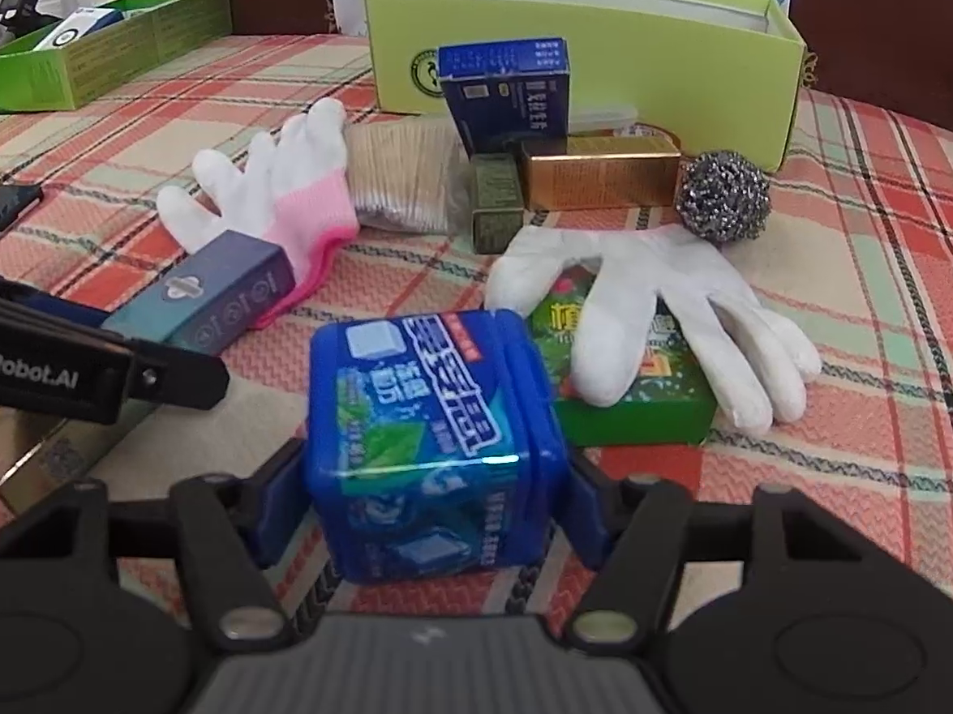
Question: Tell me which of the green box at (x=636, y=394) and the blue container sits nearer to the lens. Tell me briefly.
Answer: The blue container is closer to the camera.

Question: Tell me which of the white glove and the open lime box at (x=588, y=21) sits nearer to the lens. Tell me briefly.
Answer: The white glove is closer to the camera.

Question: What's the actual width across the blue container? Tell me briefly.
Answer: That'd be about 5.1 centimeters.

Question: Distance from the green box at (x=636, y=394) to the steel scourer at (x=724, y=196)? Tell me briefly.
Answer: approx 11.8 centimeters

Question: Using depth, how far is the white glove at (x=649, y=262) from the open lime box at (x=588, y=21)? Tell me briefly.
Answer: Roughly 17.9 centimeters in a straight line.

